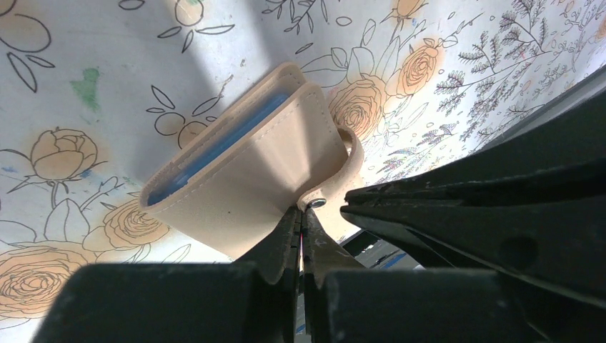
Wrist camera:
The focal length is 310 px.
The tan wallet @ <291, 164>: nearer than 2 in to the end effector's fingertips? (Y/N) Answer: Y.
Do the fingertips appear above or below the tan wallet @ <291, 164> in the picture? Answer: Below.
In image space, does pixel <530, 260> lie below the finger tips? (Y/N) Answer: Y.
